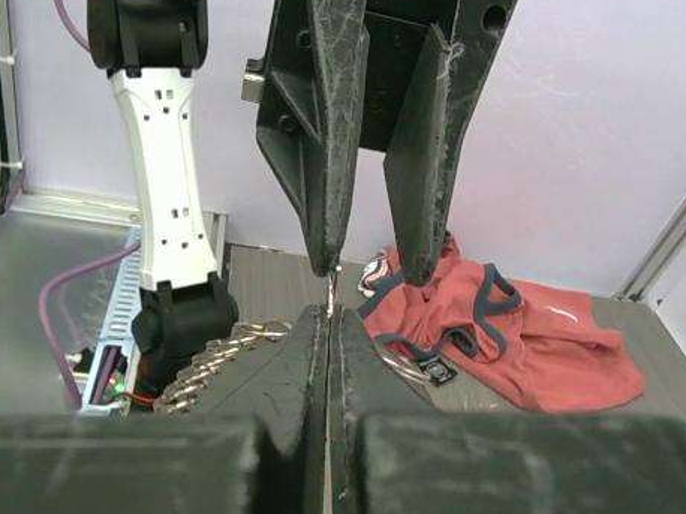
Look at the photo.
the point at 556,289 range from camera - 93.3 cm
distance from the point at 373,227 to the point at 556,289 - 30.8 cm
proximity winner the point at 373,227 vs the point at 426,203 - the point at 426,203
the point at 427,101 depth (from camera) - 17.4 cm
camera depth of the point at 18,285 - 67.6 cm
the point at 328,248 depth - 15.5 cm
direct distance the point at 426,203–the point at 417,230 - 0.8 cm
